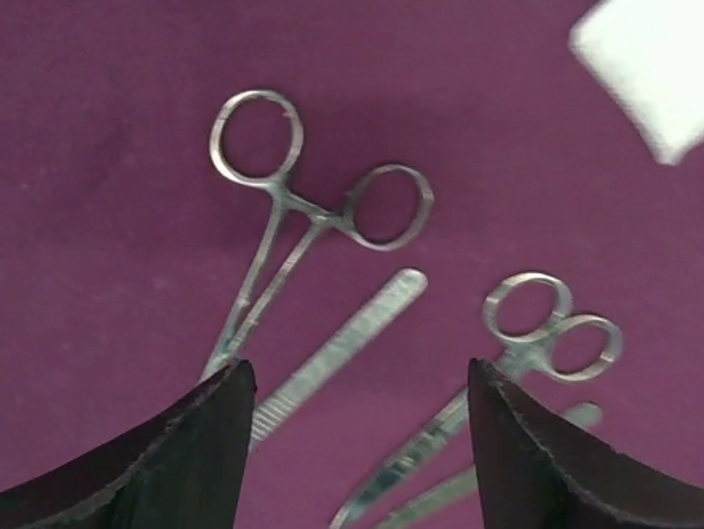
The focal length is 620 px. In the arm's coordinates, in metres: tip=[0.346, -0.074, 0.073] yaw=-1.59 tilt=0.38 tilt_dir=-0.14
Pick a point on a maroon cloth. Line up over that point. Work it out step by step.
Maroon cloth: at (69, 24)
Spot straight below the gripper: (360, 270)
Error right in the image ≈ -0.072 m
Error up in the image ≈ 0.072 m
Image right, in the arm's axes = (cos(yaw), sin(yaw)) = (cos(-1.59), sin(-1.59)) = (-0.019, -1.000)
Image up, in the arm's axes = (-sin(yaw), cos(yaw)) = (1.000, -0.019)
Move = error right · image right + error up · image up = -0.072 · (-0.019, -1.000) + 0.072 · (1.000, -0.019) = (0.073, 0.071) m
New position = tip + move = (0.346, -0.074) + (0.073, 0.071) = (0.419, -0.003) m
Length of the move = √(0.073² + 0.071²) = 0.102 m
Lined up already (within 0.02 m)? 0.102 ≥ 0.02, so no
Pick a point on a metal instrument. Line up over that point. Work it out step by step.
Metal instrument: at (403, 291)
Spot straight below the gripper: (360, 270)
Error right in the image ≈ 0.013 m
Error up in the image ≈ -0.008 m
Image right, in the arm's axes = (cos(yaw), sin(yaw)) = (cos(-1.59), sin(-1.59)) = (-0.019, -1.000)
Image up, in the arm's axes = (-sin(yaw), cos(yaw)) = (1.000, -0.019)
Move = error right · image right + error up · image up = 0.013 · (-0.019, -1.000) + (-0.008) · (1.000, -0.019) = (-0.008, -0.013) m
New position = tip + move = (0.346, -0.074) + (-0.008, -0.013) = (0.338, -0.087) m
Length of the move = √((-0.008)² + (-0.013)²) = 0.015 m
Lined up already (within 0.02 m)? 0.015 < 0.02, so yes
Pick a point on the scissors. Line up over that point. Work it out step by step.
Scissors: at (526, 352)
Spot straight below the gripper: (360, 270)
Error right in the image ≈ 0.056 m
Error up in the image ≈ -0.033 m
Image right, in the arm's axes = (cos(yaw), sin(yaw)) = (cos(-1.59), sin(-1.59)) = (-0.019, -1.000)
Image up, in the arm's axes = (-sin(yaw), cos(yaw)) = (1.000, -0.019)
Move = error right · image right + error up · image up = 0.056 · (-0.019, -1.000) + (-0.033) · (1.000, -0.019) = (-0.034, -0.055) m
New position = tip + move = (0.346, -0.074) + (-0.034, -0.055) = (0.312, -0.129) m
Length of the move = √((-0.034)² + (-0.055)²) = 0.065 m
Lined up already (within 0.02 m)? 0.065 ≥ 0.02, so no
